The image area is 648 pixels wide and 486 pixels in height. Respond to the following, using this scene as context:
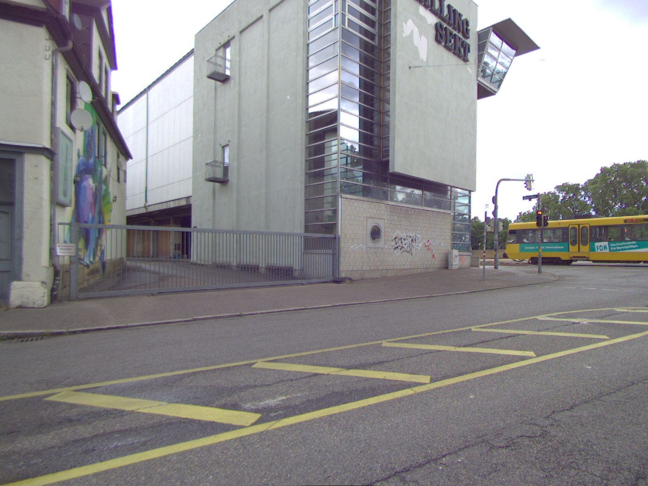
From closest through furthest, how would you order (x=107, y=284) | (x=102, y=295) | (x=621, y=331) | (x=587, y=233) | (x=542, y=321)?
(x=621, y=331) < (x=542, y=321) < (x=102, y=295) < (x=107, y=284) < (x=587, y=233)

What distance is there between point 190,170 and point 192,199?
1962 mm

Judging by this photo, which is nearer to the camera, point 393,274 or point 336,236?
point 336,236

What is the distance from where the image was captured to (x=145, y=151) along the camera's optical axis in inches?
1542

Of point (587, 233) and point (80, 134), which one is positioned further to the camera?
point (587, 233)

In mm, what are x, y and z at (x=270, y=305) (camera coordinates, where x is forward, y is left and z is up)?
(10186, 1346, -1525)

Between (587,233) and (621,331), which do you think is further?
(587,233)

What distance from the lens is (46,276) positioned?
33.0 feet

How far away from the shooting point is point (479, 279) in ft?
53.9

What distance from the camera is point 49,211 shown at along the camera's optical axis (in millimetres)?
10296

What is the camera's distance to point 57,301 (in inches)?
399

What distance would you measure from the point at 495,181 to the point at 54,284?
80.4 feet

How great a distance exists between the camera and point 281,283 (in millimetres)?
15258

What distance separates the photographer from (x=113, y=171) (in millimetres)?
20931

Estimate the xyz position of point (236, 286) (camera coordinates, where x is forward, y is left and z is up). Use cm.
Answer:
(1401, 303, -145)

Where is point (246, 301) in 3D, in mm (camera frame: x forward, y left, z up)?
(10862, 2077, -1509)

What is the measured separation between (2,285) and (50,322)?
2856 millimetres

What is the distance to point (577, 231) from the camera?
29.6 meters

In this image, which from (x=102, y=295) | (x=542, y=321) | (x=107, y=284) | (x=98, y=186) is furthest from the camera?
(x=98, y=186)

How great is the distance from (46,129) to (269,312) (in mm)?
7228

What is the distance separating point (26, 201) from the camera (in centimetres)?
966

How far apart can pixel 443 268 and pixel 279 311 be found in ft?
45.7

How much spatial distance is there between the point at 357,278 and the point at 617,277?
10775 mm
